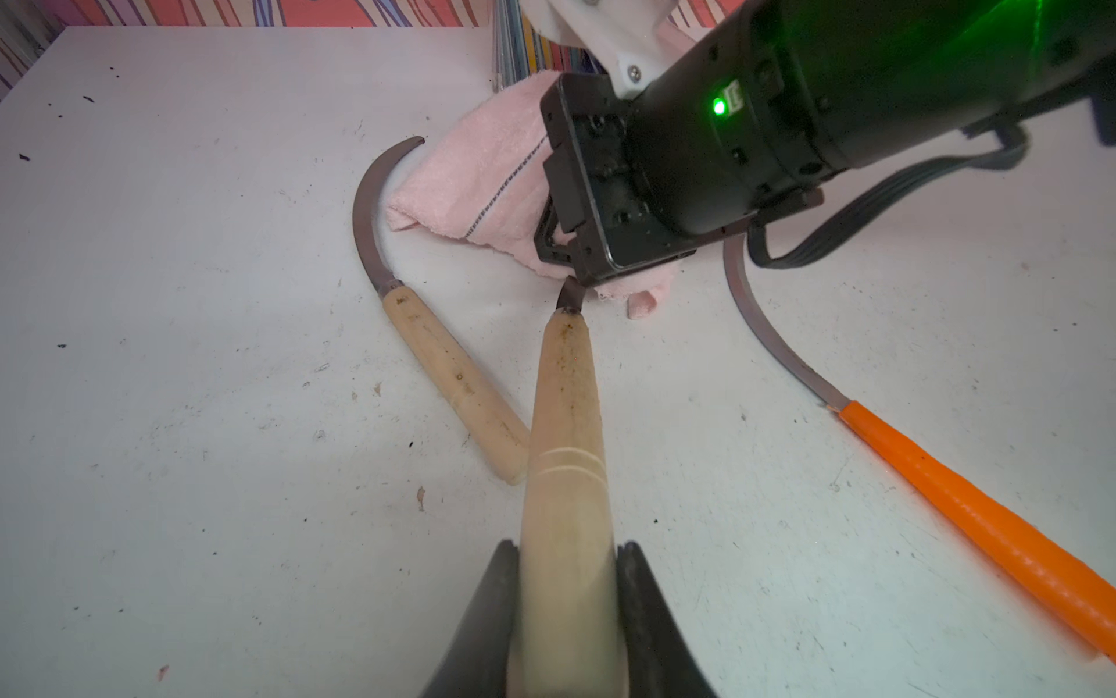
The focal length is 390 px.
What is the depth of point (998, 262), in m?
0.31
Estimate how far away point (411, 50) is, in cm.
40.2
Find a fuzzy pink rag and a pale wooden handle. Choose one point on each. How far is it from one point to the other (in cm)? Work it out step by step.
Fuzzy pink rag: at (474, 192), depth ≈ 24.3 cm
Pale wooden handle: at (497, 430), depth ≈ 18.7 cm
Gap across the image ≈ 12.9 cm
Depth gap = 24.3 − 18.7 = 5.6 cm
Distance = √(gap across the image² + depth gap²) = √(12.9² + 5.6²) = 14.1 cm
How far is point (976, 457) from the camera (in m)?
0.22
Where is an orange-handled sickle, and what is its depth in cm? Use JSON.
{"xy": [970, 505], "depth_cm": 19.5}
